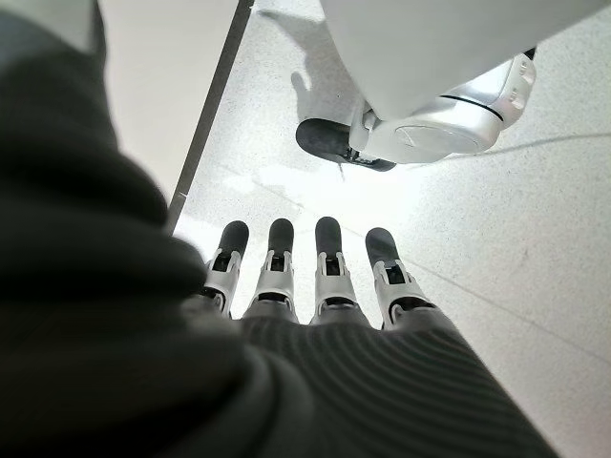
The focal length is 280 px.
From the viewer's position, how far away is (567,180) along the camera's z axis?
0.46 m

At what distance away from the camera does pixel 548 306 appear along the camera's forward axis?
0.50 metres

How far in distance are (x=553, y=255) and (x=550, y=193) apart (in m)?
0.11

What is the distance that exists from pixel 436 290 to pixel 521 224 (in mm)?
180

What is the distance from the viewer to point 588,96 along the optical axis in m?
0.43

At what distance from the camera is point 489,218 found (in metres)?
0.49

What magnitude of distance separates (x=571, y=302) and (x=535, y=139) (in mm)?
295

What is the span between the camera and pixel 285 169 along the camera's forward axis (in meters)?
0.54

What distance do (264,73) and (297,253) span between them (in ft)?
1.12

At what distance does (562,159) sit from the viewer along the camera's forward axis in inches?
17.89

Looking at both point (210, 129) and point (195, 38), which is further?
point (210, 129)

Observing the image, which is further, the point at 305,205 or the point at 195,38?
the point at 305,205

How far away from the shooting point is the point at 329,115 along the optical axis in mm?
506

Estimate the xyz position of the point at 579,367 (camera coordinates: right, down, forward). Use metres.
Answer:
(0.557, 0.253, 0.506)

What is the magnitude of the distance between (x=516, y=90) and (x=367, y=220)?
13.65 inches

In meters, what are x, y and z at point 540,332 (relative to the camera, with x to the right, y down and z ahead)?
(0.477, 0.185, 0.510)

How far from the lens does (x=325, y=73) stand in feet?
1.61

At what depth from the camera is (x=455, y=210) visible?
19.62 inches

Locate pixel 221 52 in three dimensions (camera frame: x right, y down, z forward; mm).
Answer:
(-94, -289, 455)

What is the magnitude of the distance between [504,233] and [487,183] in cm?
9.4
